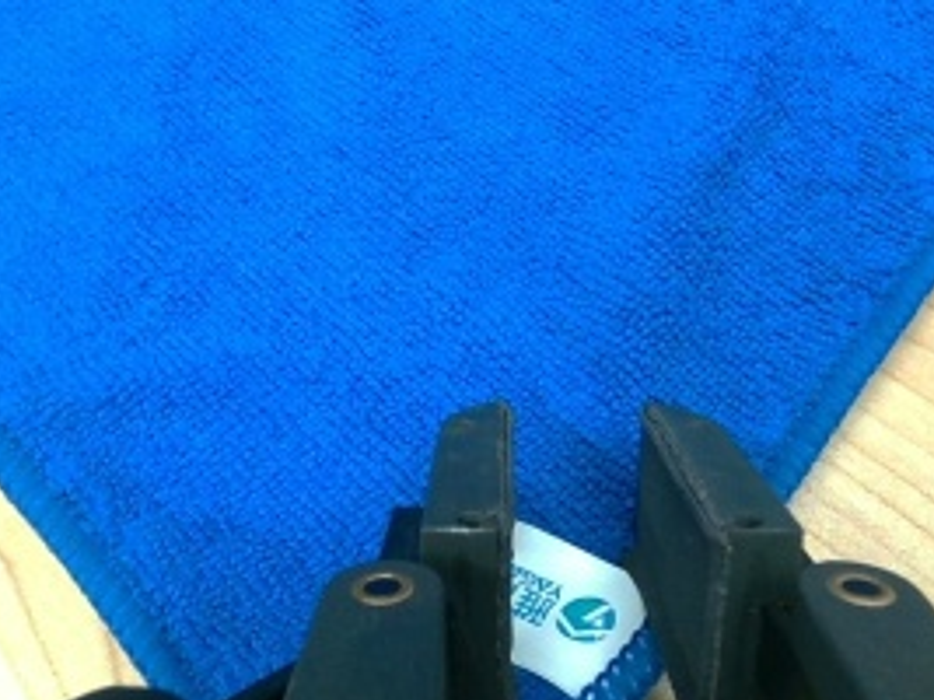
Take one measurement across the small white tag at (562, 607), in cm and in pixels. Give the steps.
True size: about 1.6 cm
Opposite edges: (533, 670), (589, 553)
Size in the image = sqrt((589 - 533)^2 + (670 - 553)^2) = 130 px
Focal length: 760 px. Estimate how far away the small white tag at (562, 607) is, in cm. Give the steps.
Distance from the camera = focal length * true size / size in the image = 760 * 1.6 / 130 = 9.4 cm
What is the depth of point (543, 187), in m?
0.126
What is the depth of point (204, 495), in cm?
9.9
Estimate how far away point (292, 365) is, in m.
0.108
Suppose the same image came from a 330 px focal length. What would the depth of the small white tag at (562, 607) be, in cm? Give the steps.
Distance from the camera = focal length * true size / size in the image = 330 * 1.6 / 130 = 4.1 cm
